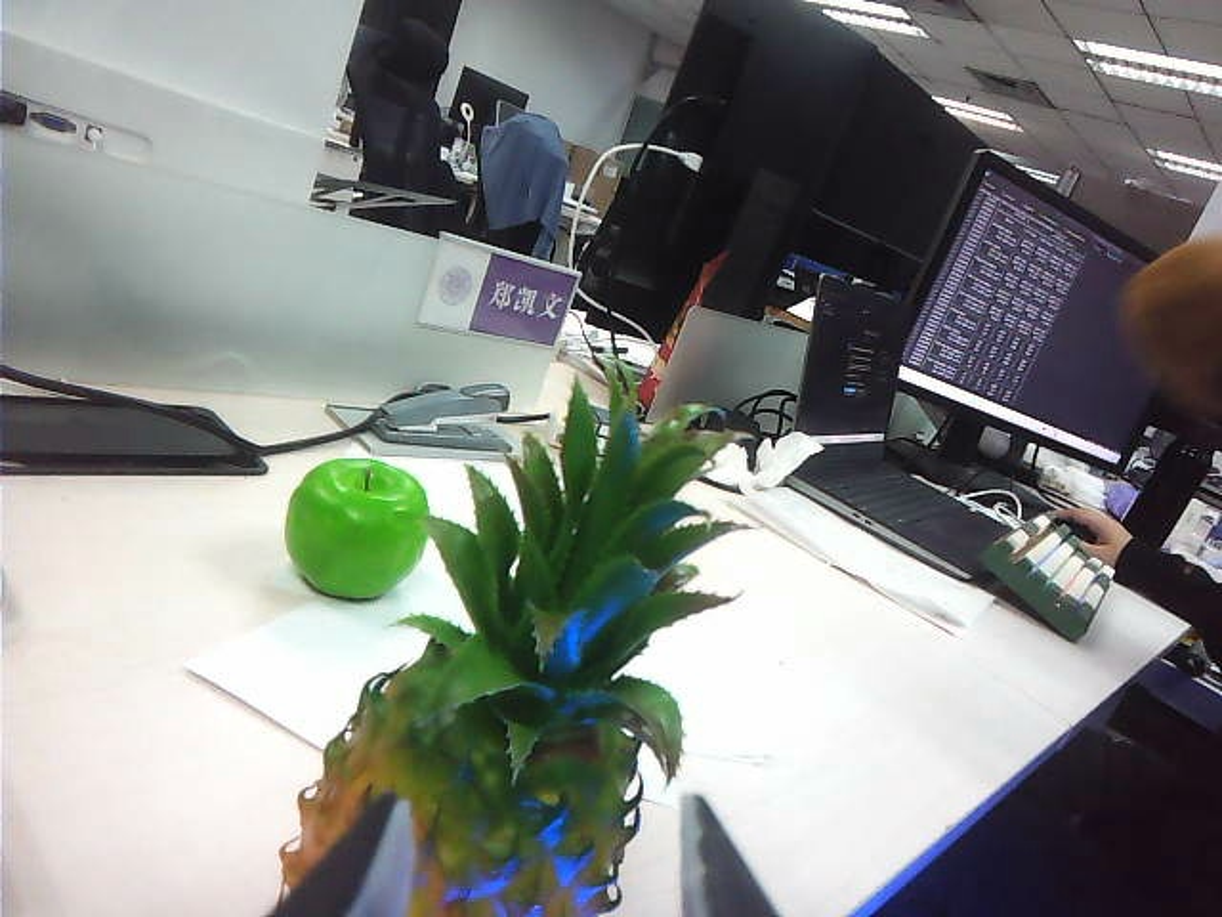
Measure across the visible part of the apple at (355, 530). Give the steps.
Real size ≈ 8.0 cm
Edges: (351, 599), (360, 459)
Apparent size = √((360 − 351)² + (599 − 459)²) = 140 px
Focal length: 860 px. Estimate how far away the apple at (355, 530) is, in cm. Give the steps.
Depth = focal length × real size ÷ apparent size = 860 × 8.0 ÷ 140 = 49.1 cm
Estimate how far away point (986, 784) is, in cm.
56.8
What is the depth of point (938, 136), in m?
1.513
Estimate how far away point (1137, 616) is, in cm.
111.6
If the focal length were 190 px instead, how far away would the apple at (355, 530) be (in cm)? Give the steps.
Depth = focal length × real size ÷ apparent size = 190 × 8.0 ÷ 140 = 10.9 cm
